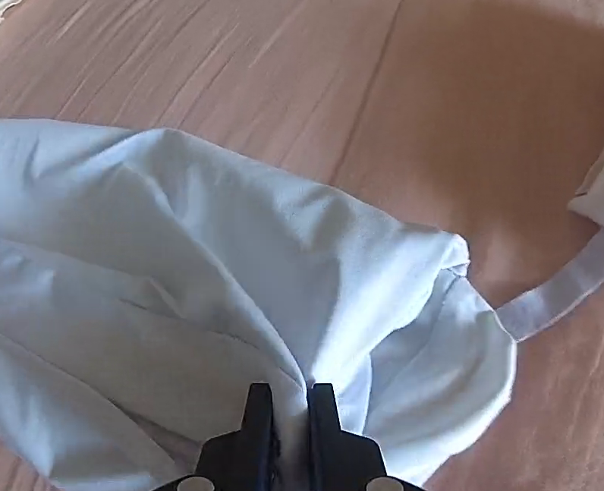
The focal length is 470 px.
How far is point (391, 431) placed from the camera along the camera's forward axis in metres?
0.145

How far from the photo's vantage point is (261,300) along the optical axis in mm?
150

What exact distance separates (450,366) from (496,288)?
0.039m

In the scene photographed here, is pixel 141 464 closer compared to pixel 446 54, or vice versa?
pixel 141 464

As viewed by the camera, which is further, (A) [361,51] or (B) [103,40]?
(B) [103,40]

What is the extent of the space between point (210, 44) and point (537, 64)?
0.192 metres

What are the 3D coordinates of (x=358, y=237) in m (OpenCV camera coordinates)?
(0.019, -0.003, 0.157)

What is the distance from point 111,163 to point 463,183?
162 mm

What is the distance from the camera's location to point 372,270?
148mm

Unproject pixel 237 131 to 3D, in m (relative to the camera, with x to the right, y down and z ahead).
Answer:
(-0.032, -0.057, 0.228)

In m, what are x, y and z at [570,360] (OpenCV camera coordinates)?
(0.102, 0.042, 0.152)

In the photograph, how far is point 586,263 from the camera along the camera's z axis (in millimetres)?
165

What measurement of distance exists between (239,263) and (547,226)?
0.417 feet

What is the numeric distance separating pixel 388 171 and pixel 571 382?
0.385 ft

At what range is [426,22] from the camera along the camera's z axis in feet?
0.811

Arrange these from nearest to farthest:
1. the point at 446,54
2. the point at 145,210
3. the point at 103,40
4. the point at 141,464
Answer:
the point at 141,464 < the point at 145,210 < the point at 446,54 < the point at 103,40

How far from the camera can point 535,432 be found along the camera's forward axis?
143mm

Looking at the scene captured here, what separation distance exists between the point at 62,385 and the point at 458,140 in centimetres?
20.3

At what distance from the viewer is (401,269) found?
15.3 cm

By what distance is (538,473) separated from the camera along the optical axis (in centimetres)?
13.6

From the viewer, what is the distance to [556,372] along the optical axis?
0.151 metres

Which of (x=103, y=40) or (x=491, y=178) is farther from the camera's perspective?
(x=103, y=40)

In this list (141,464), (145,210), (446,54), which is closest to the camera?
(141,464)
